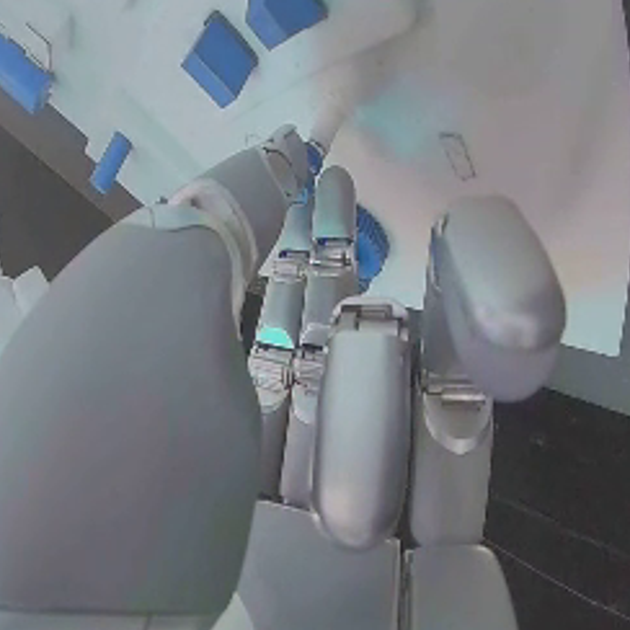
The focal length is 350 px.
Question: Quick one: depth of the point at 473,163 in cm?
Answer: The point at 473,163 has a depth from the camera of 12.3 cm.

Question: Range to the point at 236,78 in cm?
Answer: The estimated depth of the point at 236,78 from the camera is 11.2 cm.

Question: If I'm looking through this camera, how far away is the point at 375,73 in cm?
Answer: The distance between the camera and the point at 375,73 comes out to 11.1 cm.

Question: If you measured straight from the point at 411,225 to the point at 375,73 with a ruler, what would you get in cm?
Answer: The vector from the point at 411,225 to the point at 375,73 has a length of 7.5 cm.

Question: What distance is the point at 200,14 from the camera at in cm?
Answer: The distance between the camera and the point at 200,14 comes out to 10.7 cm.

Question: Measure the point at 473,163 to the point at 200,14, straight line. [cm]
Answer: As the crow flies, the point at 473,163 to the point at 200,14 is 11.2 cm.

Question: In terms of depth, which comes first from the camera: the point at 305,52 or the point at 411,225?
Answer: Of the point at 305,52 and the point at 411,225, the camera is closer to the point at 305,52.

